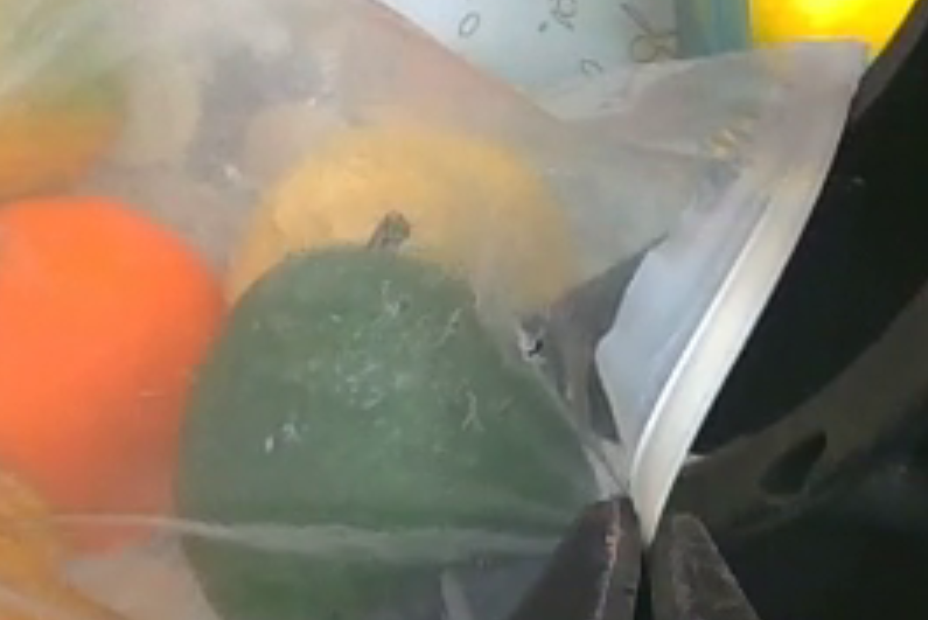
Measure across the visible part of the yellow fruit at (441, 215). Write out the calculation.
Actual size ~ 6.0 cm
Endpoints: (260, 207), (568, 222)
Size in the image = sqrt((568 - 260)**2 + (222 - 207)**2) = 308 px
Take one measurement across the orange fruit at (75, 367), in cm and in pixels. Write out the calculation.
Actual size ~ 5.4 cm
Endpoints: (18, 476), (153, 222)
Size in the image = sqrt((153 - 18)**2 + (476 - 222)**2) = 288 px
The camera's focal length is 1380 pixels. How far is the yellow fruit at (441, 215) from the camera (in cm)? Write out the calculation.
Depth = focal length * actual size / size in the image = 1380 * 6.0 / 308 = 26.9 cm
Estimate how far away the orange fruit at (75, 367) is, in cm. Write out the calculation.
Depth = focal length * actual size / size in the image = 1380 * 5.4 / 288 = 25.9 cm
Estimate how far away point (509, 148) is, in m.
0.27
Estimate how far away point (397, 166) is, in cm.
26.5
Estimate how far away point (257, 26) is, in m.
0.30
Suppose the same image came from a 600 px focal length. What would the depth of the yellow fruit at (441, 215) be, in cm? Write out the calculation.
Depth = focal length * actual size / size in the image = 600 * 6.0 / 308 = 11.7 cm
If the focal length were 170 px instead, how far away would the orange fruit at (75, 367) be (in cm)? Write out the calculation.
Depth = focal length * actual size / size in the image = 170 * 5.4 / 288 = 3.2 cm
